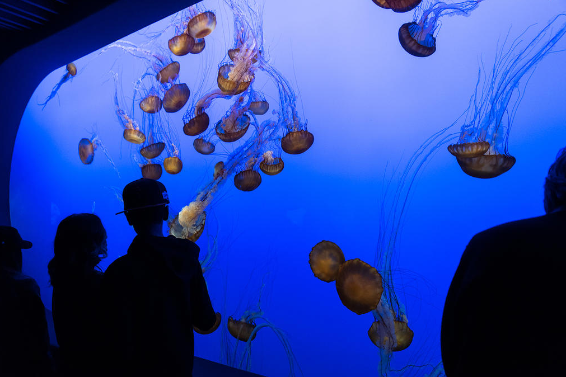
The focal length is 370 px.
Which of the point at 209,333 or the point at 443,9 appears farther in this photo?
the point at 209,333

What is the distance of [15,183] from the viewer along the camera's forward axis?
4143 mm

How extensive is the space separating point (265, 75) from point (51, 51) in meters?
2.17

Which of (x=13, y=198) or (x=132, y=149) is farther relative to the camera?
(x=13, y=198)

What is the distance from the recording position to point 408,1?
73.8 inches

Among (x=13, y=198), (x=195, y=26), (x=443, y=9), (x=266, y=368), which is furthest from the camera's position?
(x=13, y=198)

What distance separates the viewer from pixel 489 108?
1663 mm

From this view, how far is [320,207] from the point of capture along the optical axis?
2.12 metres

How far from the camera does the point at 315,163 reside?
218cm

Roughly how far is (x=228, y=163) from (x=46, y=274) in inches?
113

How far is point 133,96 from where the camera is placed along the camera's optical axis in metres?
3.08

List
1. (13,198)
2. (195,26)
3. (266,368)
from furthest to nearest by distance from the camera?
(13,198) > (195,26) > (266,368)

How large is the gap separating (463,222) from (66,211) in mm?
3592

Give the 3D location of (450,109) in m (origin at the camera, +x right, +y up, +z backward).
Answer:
(0.79, 0.37, -1.76)

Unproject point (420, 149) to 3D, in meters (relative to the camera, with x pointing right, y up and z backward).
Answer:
(0.67, 0.19, -1.82)

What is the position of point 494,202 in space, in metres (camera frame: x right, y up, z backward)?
(0.93, -0.06, -1.65)

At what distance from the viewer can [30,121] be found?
401 centimetres

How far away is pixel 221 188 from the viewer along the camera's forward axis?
255 cm

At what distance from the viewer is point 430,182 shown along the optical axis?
1787 mm

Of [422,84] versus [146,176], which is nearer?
[422,84]

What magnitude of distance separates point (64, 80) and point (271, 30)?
246 cm

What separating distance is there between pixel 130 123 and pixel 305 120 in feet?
5.50

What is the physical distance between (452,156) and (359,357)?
1111 millimetres
